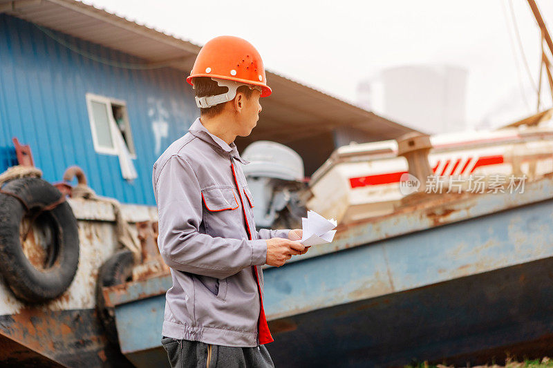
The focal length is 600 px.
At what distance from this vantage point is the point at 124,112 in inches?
322

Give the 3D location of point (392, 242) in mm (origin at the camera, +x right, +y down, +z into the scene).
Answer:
(813, 413, 4223)

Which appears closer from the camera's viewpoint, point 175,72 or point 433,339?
point 433,339

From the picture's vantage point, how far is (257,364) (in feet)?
6.59

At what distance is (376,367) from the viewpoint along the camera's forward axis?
4.72m

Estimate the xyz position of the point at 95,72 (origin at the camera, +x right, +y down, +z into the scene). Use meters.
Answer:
(-2.38, -1.47, 7.90)

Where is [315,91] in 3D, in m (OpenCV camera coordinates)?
(0.66, -1.57, 10.18)

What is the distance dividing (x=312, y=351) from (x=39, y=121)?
165 inches

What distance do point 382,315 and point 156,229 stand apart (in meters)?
2.88

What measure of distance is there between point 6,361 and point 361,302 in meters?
2.80

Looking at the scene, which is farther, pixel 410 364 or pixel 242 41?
pixel 410 364

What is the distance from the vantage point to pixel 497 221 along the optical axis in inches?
162

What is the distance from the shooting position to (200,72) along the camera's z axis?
2064mm

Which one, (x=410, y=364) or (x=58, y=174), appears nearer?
(x=410, y=364)

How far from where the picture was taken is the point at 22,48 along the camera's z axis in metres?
6.89

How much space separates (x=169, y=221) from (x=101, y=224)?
438 cm

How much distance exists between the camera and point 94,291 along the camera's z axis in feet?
18.4

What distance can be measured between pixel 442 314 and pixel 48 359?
9.97 feet

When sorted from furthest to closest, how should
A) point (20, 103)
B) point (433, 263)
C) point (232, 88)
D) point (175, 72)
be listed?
point (175, 72), point (20, 103), point (433, 263), point (232, 88)

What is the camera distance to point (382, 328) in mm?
4523

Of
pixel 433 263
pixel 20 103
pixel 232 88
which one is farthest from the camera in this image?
pixel 20 103

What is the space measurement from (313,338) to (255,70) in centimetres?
297

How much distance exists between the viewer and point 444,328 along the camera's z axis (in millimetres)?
4496
